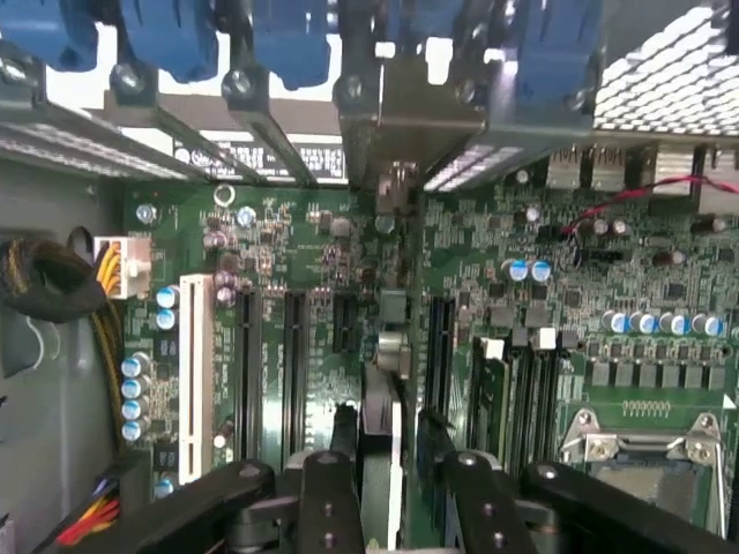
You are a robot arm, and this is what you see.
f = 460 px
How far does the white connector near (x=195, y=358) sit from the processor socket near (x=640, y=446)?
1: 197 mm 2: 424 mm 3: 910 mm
1: 197 mm
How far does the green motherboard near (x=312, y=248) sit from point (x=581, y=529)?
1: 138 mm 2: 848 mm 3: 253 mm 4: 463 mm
1: 138 mm
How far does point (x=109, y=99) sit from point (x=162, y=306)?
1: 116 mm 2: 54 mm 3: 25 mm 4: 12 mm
1: 116 mm
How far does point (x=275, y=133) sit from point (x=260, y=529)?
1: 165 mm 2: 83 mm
2: 83 mm
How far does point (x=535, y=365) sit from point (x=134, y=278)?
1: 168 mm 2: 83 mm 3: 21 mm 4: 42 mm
1: 168 mm
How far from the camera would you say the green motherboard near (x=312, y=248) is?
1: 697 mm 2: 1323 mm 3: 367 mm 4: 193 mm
4: 193 mm
